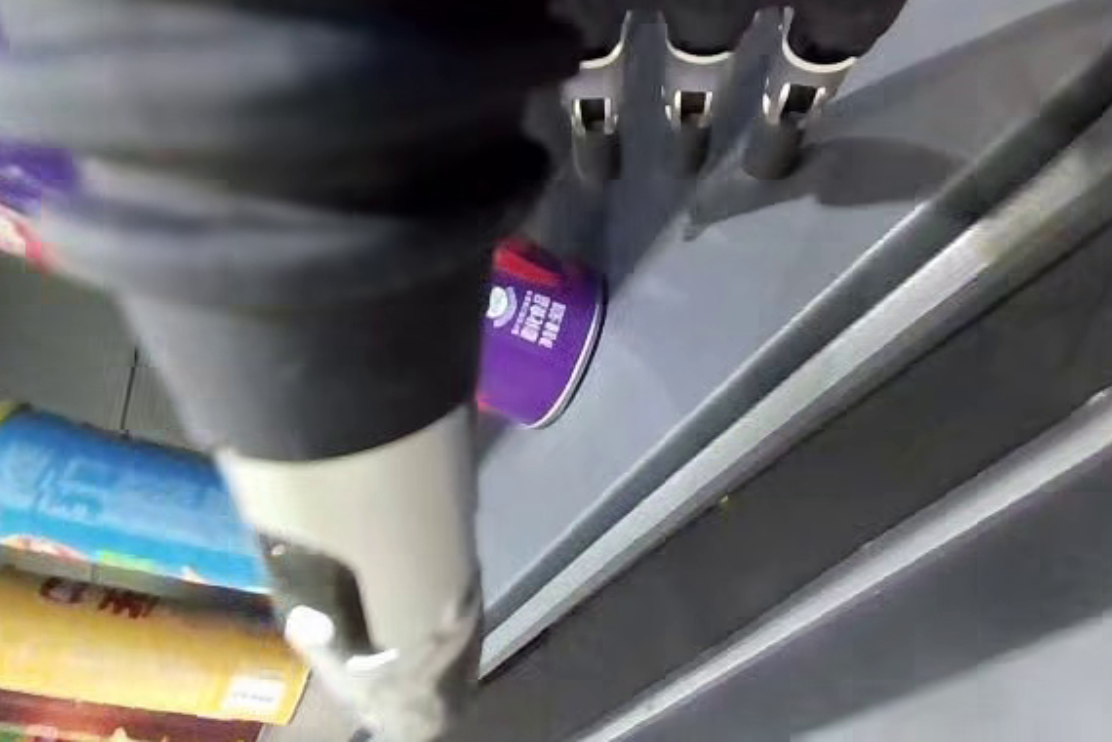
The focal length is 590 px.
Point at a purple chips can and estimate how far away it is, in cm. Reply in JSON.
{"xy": [545, 313], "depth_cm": 21.6}
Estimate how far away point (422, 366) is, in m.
0.067
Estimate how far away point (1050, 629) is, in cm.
11.8
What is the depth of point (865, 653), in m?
0.148
